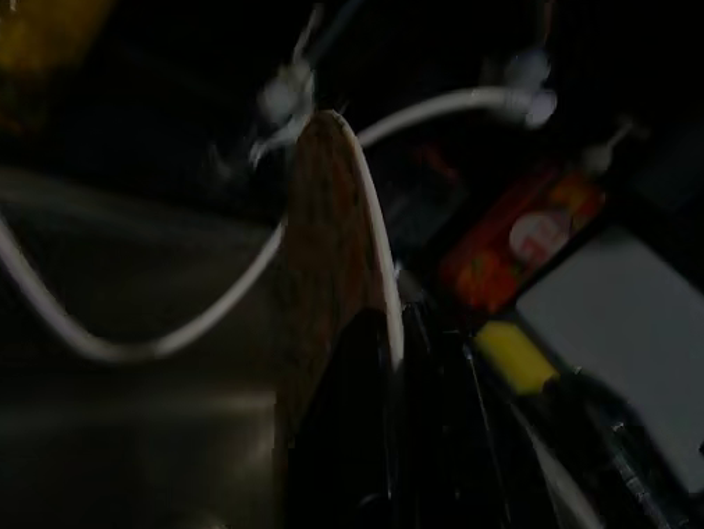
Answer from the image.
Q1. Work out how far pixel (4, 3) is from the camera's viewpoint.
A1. Roughly 312 millimetres from the viewpoint.

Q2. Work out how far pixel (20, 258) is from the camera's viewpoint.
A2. Roughly 333 millimetres from the viewpoint.

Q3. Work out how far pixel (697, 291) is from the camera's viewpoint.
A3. Roughly 726 millimetres from the viewpoint.

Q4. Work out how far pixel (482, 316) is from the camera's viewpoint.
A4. Roughly 713 millimetres from the viewpoint.

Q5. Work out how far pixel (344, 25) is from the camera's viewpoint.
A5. Roughly 438 millimetres from the viewpoint.

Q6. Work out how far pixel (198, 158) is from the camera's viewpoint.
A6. Roughly 480 millimetres from the viewpoint.

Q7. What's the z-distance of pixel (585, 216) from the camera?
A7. Approximately 673 millimetres.

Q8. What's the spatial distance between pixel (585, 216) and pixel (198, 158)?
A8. Roughly 451 millimetres in a straight line.

